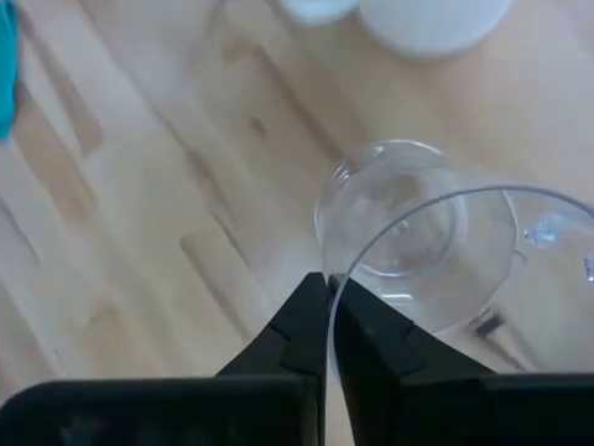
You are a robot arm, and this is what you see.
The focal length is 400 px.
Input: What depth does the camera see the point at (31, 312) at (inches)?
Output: Approximately 15.9 inches.
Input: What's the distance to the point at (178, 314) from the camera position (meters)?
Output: Approximately 0.383 meters.
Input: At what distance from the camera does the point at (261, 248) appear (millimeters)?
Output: Approximately 376 millimeters.
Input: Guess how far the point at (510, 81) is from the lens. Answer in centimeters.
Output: Approximately 21.3 centimeters.
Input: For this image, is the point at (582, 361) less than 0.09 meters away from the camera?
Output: No.
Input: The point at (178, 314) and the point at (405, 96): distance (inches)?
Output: Approximately 11.2 inches.
